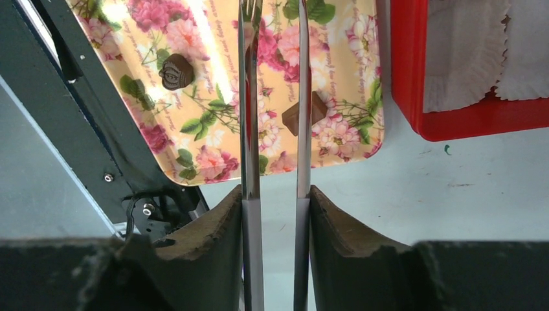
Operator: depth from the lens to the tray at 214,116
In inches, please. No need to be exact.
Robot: Looks like 10 inches.
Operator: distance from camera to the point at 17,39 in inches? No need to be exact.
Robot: That's 9 inches.
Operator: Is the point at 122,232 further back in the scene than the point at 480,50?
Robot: Yes.
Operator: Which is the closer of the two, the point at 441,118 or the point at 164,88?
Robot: Pretty sure it's the point at 441,118.
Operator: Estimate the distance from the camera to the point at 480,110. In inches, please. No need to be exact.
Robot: Estimated at 8 inches.
